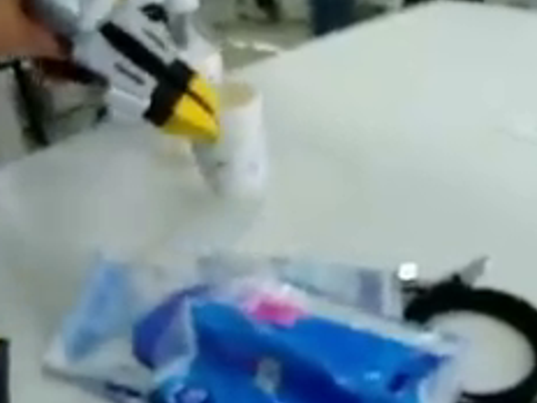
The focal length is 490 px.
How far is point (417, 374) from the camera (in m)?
0.198
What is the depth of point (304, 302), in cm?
26.6
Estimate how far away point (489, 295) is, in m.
0.270
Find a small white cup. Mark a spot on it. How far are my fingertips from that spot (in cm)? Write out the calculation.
Where the fingertips would meet: at (324, 333), depth ~ 12.8 cm
Small white cup: at (232, 165), depth ~ 42.2 cm
Ahead = object depth - fingertip depth = 42.2 - 12.8 = 29.4 cm
Right of the fingertips ~ -5.5 cm
Down from the fingertips ~ -2.7 cm
Total distance = sqrt(ahead**2 + right**2 + down**2) = sqrt(29.4**2 + (-5.5)**2 + (-2.7)**2) = 30.0 cm
